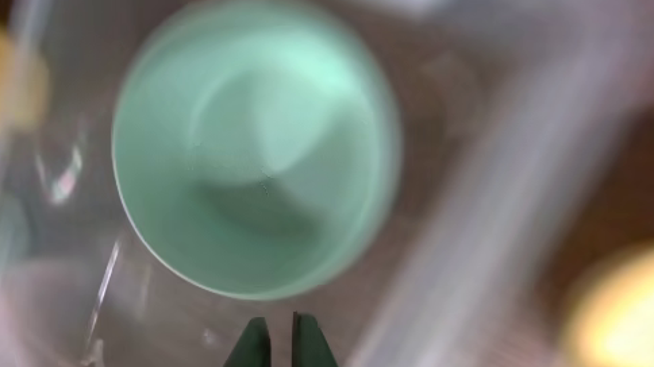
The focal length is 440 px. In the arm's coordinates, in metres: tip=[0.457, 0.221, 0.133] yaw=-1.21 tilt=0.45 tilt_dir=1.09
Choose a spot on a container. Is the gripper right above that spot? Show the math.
Container: at (519, 45)
Spot straight below the gripper: (355, 221)
Offset right in the image: about 0.073 m
Offset up in the image: about 0.087 m
Image right, in the arm's axes = (cos(yaw), sin(yaw)) = (cos(-1.21), sin(-1.21)) = (0.353, -0.936)
Image up, in the arm's axes = (-sin(yaw), cos(yaw)) = (0.936, 0.353)
Move = offset right * image right + offset up * image up = 0.073 * (0.353, -0.936) + 0.087 * (0.936, 0.353) = (0.107, -0.038) m
Goal = tip + move = (0.457, 0.221) + (0.107, -0.038) = (0.564, 0.183) m
Distance to move = sqrt(0.107^2 + (-0.038)^2) = 0.114 m
Lined up (within 0.02 m)? 0.114 >= 0.02, so no
